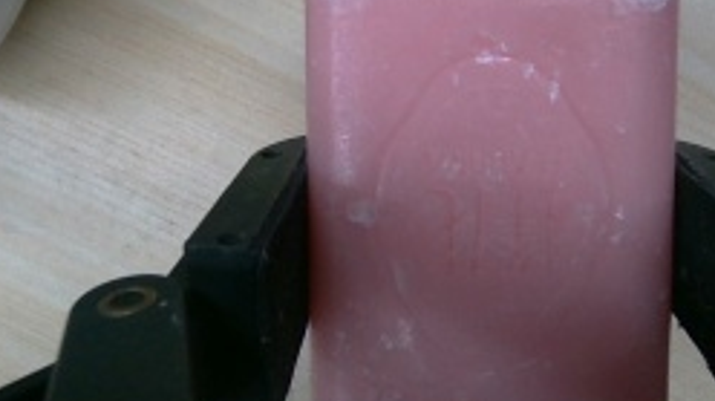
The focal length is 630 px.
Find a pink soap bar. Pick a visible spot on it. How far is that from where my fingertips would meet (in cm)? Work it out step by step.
Where the fingertips would meet: at (480, 192), depth ≈ 11.2 cm
Pink soap bar: at (494, 36), depth ≈ 8.1 cm
Forward = object depth - fingertip depth = 8.1 - 11.2 = -3.1 cm
Right of the fingertips ≈ -0.1 cm
Down from the fingertips ≈ -2.3 cm
Total distance = sqrt(forward^2 + right^2 + down^2) = sqrt((-3.1)^2 + (-0.1)^2 + (-2.3)^2) = 3.9 cm
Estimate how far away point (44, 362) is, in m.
0.167
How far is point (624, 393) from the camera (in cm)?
8.5
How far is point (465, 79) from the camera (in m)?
0.082
